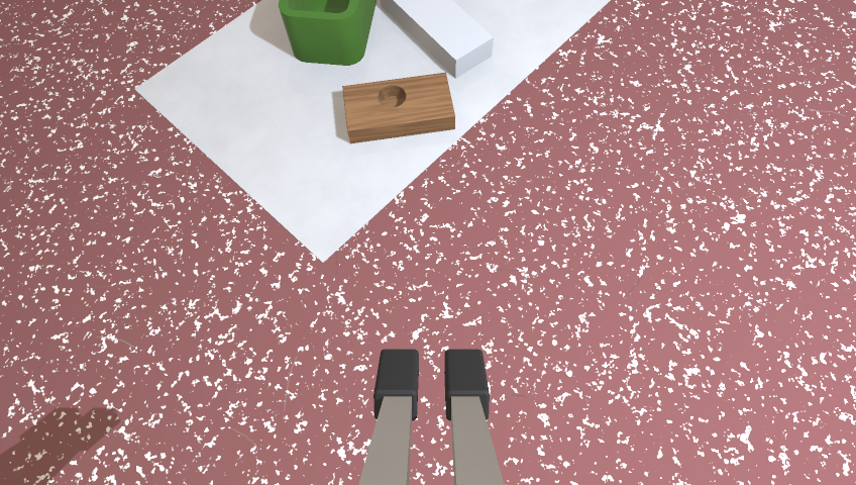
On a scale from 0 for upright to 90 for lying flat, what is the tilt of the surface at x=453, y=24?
90 deg
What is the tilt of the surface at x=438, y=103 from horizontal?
0 deg
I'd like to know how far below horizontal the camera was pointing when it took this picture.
64 deg
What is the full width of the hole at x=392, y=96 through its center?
0.021 metres
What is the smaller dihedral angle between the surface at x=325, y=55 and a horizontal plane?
90 deg
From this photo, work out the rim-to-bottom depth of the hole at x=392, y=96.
0.012 metres
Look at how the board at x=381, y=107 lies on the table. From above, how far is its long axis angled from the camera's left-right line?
9 deg
